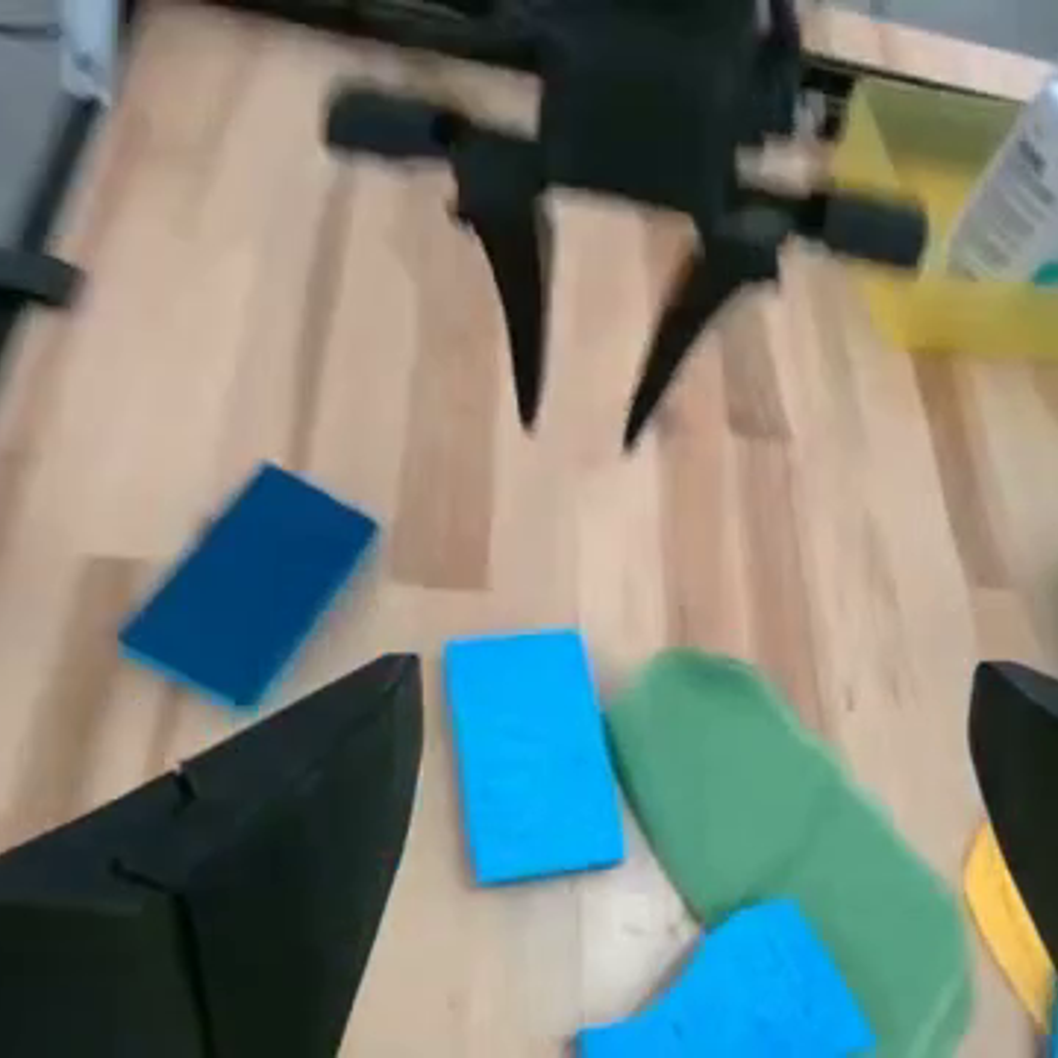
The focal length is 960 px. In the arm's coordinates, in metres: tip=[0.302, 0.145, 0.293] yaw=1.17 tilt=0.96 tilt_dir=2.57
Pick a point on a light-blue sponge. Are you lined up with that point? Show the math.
Light-blue sponge: at (524, 700)
Going straight down, the gripper lands at: (444, 1013)
Offset right in the image: about 0.021 m
Offset up in the image: about 0.122 m
Image right, in the arm's axes = (cos(yaw), sin(yaw)) = (cos(1.17), sin(1.17)) = (0.390, 0.921)
Image up, in the arm's axes = (-sin(yaw), cos(yaw)) = (-0.921, 0.390)
Move = offset right * image right + offset up * image up = 0.021 * (0.390, 0.921) + 0.122 * (-0.921, 0.390) = (-0.104, 0.067) m
Target = tip + move = (0.302, 0.145) + (-0.104, 0.067) = (0.198, 0.212) m
Distance to move = sqrt((-0.104)^2 + 0.067^2) = 0.124 m
Lined up (within 0.02 m)? 0.124 >= 0.02, so no
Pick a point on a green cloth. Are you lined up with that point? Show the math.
Green cloth: at (765, 827)
Going straight down, the gripper lands at: (444, 1013)
Offset right in the image: about 0.135 m
Offset up in the image: about 0.080 m
Image right, in the arm's axes = (cos(yaw), sin(yaw)) = (cos(1.17), sin(1.17)) = (0.390, 0.921)
Image up, in the arm's axes = (-sin(yaw), cos(yaw)) = (-0.921, 0.390)
Move = offset right * image right + offset up * image up = 0.135 * (0.390, 0.921) + 0.080 * (-0.921, 0.390) = (-0.021, 0.156) m
Target = tip + move = (0.302, 0.145) + (-0.021, 0.156) = (0.281, 0.301) m
Distance to move = sqrt((-0.021)^2 + 0.156^2) = 0.157 m
Lined up (within 0.02 m)? 0.157 >= 0.02, so no
